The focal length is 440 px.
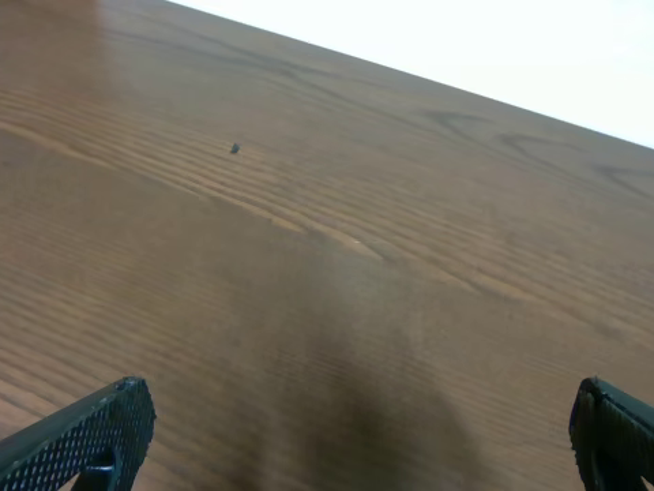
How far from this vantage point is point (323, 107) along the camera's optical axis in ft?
1.568

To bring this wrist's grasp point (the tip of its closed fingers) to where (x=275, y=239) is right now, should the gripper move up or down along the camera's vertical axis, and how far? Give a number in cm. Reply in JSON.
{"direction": "up", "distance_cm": 3.8}

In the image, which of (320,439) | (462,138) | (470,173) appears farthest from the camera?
(462,138)

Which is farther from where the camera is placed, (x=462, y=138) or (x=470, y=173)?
(x=462, y=138)

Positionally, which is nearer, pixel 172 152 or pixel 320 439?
pixel 320 439

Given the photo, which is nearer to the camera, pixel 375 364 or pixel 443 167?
pixel 375 364

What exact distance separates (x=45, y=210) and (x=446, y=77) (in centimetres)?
47.8

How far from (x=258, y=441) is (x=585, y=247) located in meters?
0.314

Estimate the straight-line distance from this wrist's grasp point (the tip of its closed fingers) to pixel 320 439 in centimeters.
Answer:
14.8

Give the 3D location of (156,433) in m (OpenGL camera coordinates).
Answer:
(-0.083, -0.092, -0.220)

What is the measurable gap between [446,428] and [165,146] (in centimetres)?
31.2

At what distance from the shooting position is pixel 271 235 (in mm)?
328

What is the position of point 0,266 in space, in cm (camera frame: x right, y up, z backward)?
(-19.7, -1.3, -27.7)

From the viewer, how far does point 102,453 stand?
3.26 inches

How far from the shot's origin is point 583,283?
1.113 feet

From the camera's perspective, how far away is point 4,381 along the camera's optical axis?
229mm

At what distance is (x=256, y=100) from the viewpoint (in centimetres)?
46.8

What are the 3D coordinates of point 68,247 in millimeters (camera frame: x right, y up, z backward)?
(-166, -1, -295)

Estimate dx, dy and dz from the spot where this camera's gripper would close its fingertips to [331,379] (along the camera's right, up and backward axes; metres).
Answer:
(-0.002, -0.043, -0.158)

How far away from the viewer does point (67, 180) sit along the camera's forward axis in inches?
13.37

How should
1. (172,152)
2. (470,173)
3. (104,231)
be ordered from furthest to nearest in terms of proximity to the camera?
(470,173)
(172,152)
(104,231)

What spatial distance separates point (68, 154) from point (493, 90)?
48.5 centimetres

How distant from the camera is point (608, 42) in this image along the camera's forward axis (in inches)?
19.09

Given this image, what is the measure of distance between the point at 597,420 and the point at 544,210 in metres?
0.359

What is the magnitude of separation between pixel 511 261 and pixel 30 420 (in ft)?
1.063

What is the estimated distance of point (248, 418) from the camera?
23.1 cm

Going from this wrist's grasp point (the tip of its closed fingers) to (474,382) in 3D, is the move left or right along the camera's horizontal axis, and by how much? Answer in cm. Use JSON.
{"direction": "right", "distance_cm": 8.5}
